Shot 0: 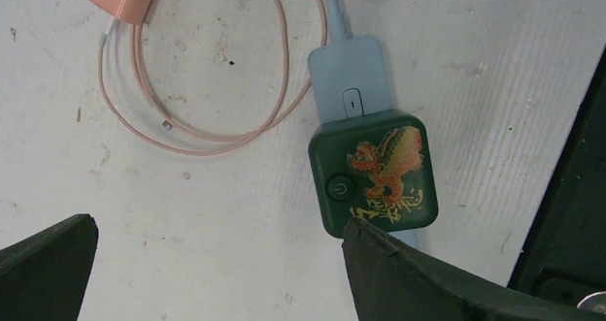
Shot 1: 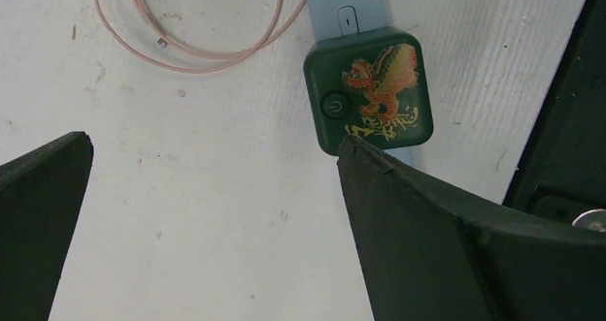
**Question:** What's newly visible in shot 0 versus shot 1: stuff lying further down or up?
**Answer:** up

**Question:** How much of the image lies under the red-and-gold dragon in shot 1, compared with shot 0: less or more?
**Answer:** more

